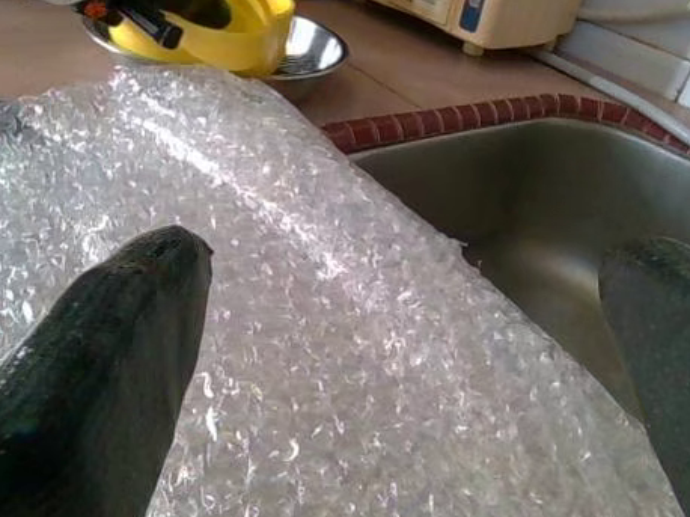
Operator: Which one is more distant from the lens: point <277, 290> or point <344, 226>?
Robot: point <344, 226>
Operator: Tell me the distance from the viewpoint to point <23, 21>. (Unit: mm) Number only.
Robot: 419
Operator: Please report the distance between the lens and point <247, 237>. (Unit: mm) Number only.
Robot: 220
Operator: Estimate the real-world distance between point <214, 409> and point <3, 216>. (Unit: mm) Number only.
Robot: 117
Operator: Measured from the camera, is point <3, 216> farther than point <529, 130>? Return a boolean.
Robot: False
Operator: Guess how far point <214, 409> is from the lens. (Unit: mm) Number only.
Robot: 161
